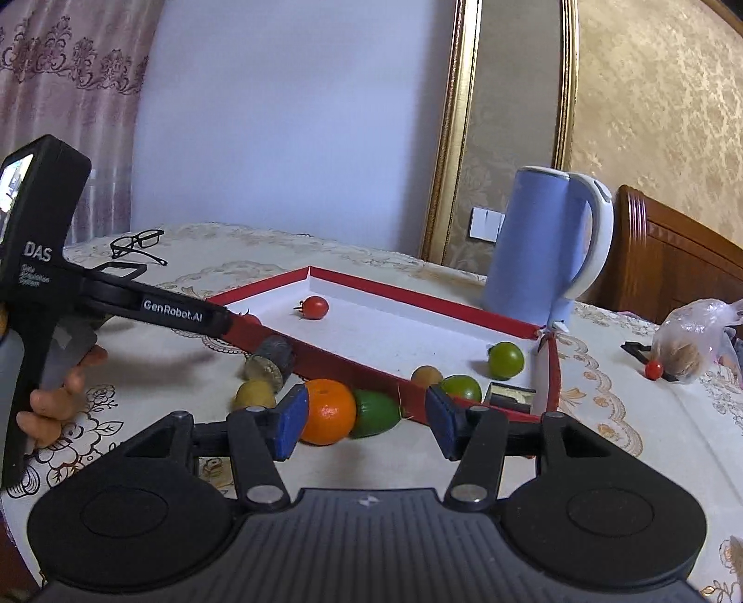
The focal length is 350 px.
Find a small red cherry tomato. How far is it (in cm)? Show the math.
Location: (314, 307)
Edge pixels: (301, 317), (325, 299)
Span in pixels = √((325 − 301)² + (317 − 299)²) = 30 px
True span ≈ 3.2 cm
Depth = focal length × true span ÷ span in pixels = 350 × 3.2 ÷ 30 = 37.3 cm
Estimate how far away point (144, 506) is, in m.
0.046
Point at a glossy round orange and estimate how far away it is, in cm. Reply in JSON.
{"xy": [327, 411], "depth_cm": 19.2}
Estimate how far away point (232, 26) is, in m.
0.910
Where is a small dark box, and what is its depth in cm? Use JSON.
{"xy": [510, 397], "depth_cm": 22.1}
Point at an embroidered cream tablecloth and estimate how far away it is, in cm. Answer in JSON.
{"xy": [626, 432], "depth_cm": 23.3}
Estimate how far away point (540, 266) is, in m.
0.428
